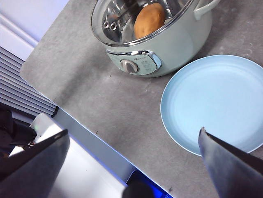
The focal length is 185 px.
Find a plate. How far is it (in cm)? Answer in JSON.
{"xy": [217, 99], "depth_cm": 35.6}
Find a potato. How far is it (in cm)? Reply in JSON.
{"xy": [149, 19], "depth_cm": 38.6}
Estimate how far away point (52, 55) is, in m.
0.709
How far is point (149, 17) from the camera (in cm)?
38.7
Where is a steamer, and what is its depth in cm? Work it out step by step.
Pixel: (181, 45)
Edge pixels: (97, 38), (206, 38)
Size in the image = 206 − 97 = 109 px
Real size ≈ 22.6 cm
Depth = focal length × real size ÷ size in the image = 185 × 22.6 ÷ 109 = 38.4 cm
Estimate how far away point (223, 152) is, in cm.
10.2
